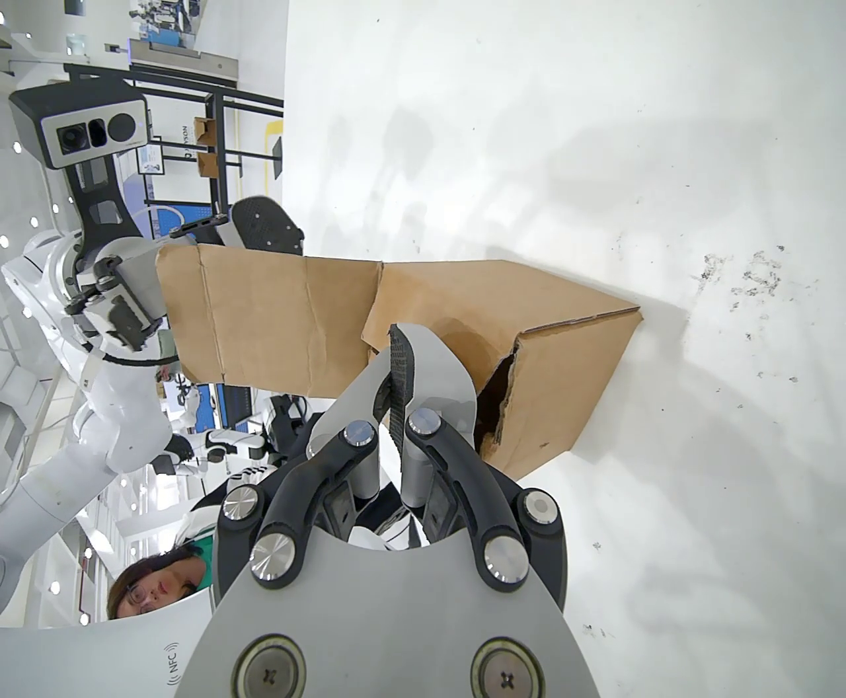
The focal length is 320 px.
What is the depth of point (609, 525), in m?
0.153
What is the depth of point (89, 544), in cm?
376.4
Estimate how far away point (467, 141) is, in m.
0.194
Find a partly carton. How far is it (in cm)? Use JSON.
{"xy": [538, 342], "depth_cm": 9.4}
